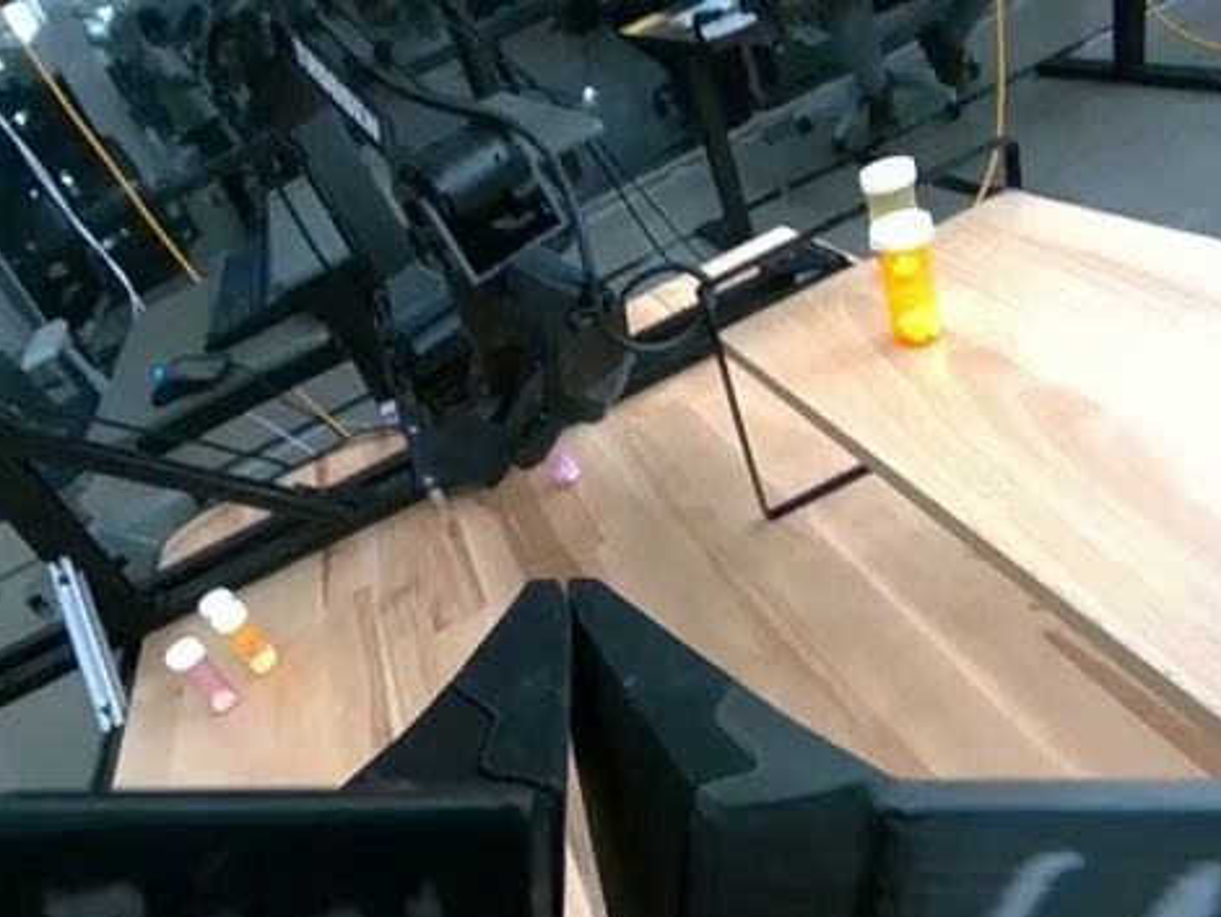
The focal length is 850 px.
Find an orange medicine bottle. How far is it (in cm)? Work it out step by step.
Location: (222, 606)
Edge pixels: (209, 596), (275, 666)
Size in pixels = √((275 - 209)² + (666 - 596)²) = 96 px
Actual size ≈ 7.6 cm
Distance from the camera = focal length × actual size / size in pixels = 850 × 7.6 / 96 = 67.3 cm
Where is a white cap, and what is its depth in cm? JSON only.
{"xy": [902, 232], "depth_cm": 39.7}
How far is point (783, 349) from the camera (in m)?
0.464
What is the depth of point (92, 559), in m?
0.739
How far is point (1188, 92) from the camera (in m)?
2.510
